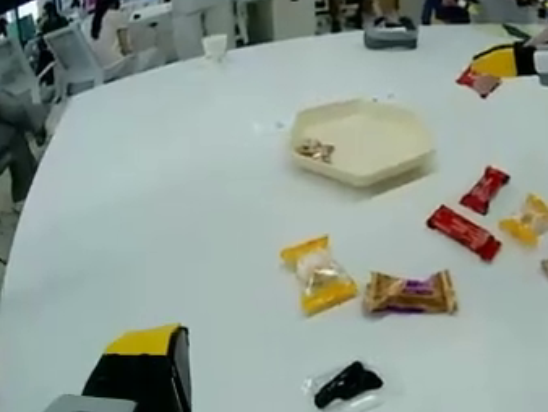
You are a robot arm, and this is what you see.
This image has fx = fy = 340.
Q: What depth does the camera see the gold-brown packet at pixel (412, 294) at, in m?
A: I'd say 0.270m.
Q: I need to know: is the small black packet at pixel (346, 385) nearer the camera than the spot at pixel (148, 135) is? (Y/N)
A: Y.
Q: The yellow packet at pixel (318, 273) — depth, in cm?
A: It's roughly 31.1cm from the lens.
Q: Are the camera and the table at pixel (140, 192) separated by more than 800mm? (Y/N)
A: N.
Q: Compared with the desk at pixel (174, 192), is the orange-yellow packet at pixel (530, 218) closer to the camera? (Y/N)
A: Y.
